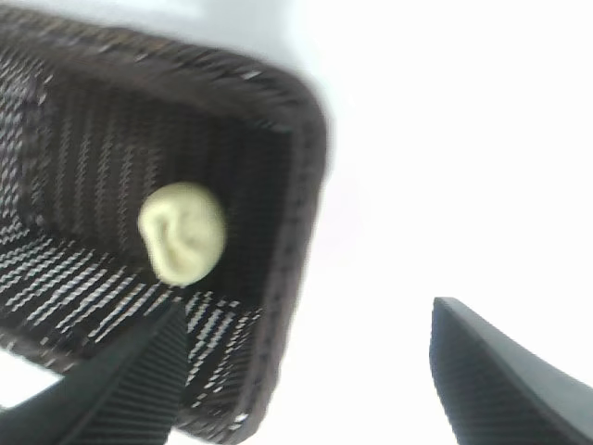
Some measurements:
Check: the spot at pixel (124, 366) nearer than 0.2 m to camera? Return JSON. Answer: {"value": true}
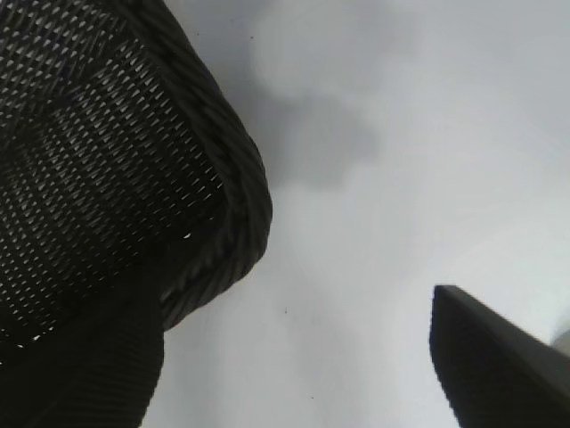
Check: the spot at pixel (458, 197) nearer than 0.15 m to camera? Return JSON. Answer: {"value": false}
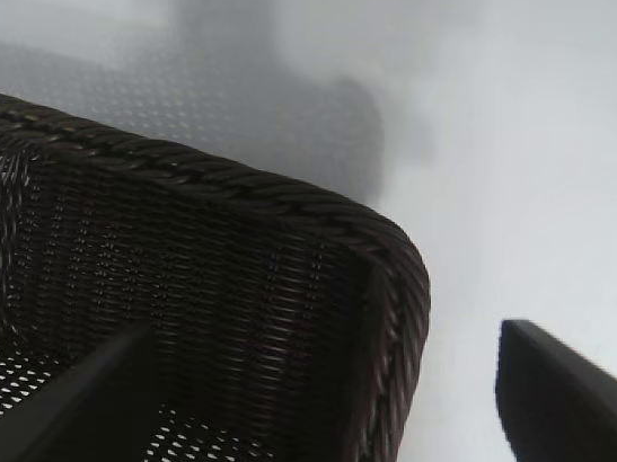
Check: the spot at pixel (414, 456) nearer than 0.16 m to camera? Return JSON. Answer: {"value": false}
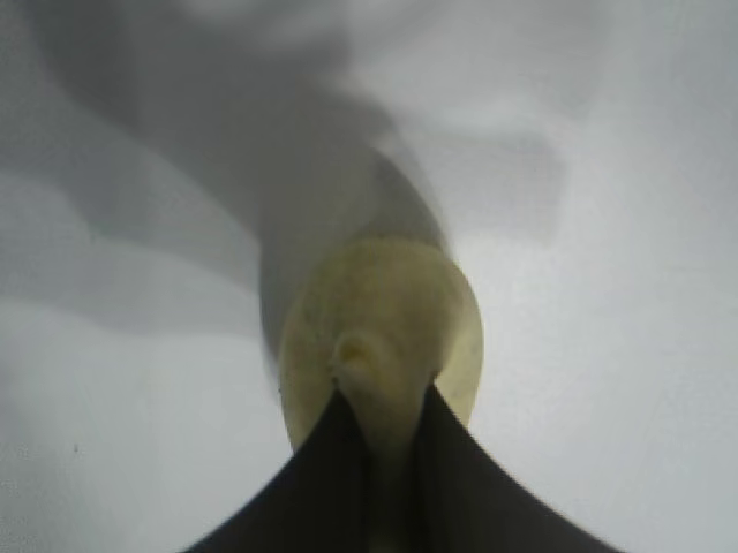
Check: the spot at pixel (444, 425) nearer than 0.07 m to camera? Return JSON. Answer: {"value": false}
